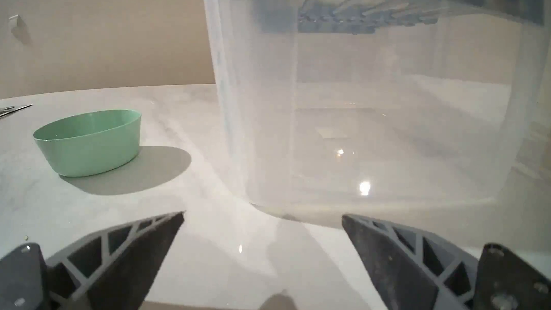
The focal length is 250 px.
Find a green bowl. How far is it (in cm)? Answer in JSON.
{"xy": [89, 142], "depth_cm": 21.8}
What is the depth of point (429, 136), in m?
0.162
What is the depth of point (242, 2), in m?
0.127
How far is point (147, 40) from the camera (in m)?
1.105
